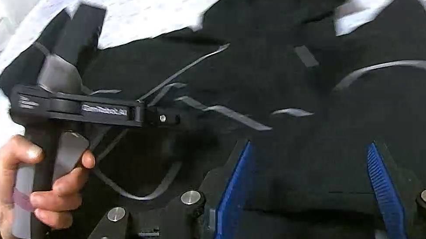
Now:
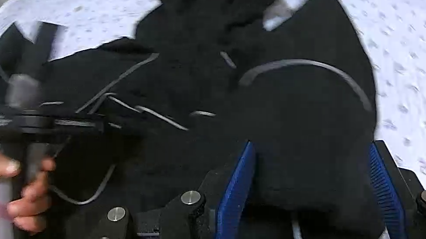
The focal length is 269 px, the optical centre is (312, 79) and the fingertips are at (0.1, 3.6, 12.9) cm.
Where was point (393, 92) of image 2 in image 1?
out of view
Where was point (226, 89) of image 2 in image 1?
[310, 86]
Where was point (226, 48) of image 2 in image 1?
[303, 43]
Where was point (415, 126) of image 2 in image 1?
out of view
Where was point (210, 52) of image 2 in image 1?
[285, 46]
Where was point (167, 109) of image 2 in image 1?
[239, 105]
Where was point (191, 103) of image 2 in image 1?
[268, 98]
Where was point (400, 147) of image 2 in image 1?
out of view
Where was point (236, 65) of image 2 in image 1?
[320, 62]
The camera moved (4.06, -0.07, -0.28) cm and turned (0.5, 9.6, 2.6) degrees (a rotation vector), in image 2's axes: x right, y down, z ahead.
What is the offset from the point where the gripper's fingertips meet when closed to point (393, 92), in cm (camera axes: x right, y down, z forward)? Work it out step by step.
Match in image 1: out of view, so can't triangulate
Estimated depth ≈ 31.8 cm
Right of the camera ≈ 9.9 cm
Down from the camera ≈ 1.6 cm
Offset = (right, down, depth) - fingertips = (9.9, 1.6, 31.8) - (0.1, 3.6, 12.9) = (9.8, -2.0, 18.9) cm
Between the fingers? no
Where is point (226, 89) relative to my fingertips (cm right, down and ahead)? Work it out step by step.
Match in image 1: (310, 86)
Lens distortion: too large to triangulate
Estimated depth ≈ 29.7 cm
Right of the camera ≈ -9.8 cm
Down from the camera ≈ 1.2 cm
Offset = (right, down, depth) - fingertips = (-9.8, 1.2, 29.7) - (0.1, 3.6, 12.9) = (-9.9, -2.4, 16.8) cm
Between the fingers? no
